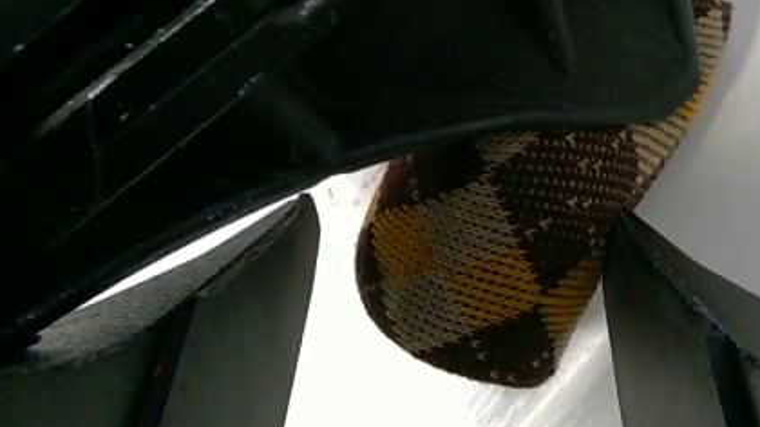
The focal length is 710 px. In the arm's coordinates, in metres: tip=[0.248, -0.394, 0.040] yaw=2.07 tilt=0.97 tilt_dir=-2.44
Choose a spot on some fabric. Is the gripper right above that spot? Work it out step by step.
Fabric: pixel (484, 234)
Where the gripper would land: (459, 219)
Offset right in the image ≈ 0.012 m
Offset up in the image ≈ -0.001 m
Image right, in the arm's axes = (cos(yaw), sin(yaw)) = (cos(2.07), sin(2.07)) = (-0.479, 0.878)
Image up, in the arm's axes = (-sin(yaw), cos(yaw)) = (-0.878, -0.479)
Move = offset right × image right + offset up × image up = 0.012 × (-0.479, 0.878) + (-0.001) × (-0.878, -0.479) = (-0.005, 0.011) m
New position = tip + move = (0.248, -0.394) + (-0.005, 0.011) = (0.243, -0.383) m
Length of the move = √((-0.005)² + 0.011²) = 0.012 m
Lined up (within 0.02 m)? 0.012 < 0.02, so yes
